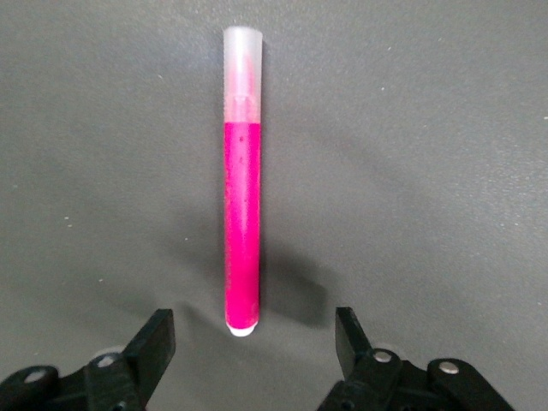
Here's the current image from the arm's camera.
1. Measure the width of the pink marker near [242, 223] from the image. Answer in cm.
~1.6 cm.
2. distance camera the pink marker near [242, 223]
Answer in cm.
~14.7 cm.
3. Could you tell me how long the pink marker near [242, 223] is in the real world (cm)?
~13.5 cm.
